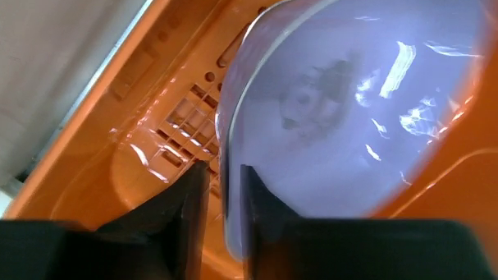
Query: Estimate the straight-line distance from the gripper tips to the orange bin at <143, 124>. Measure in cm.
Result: approx. 19.6 centimeters
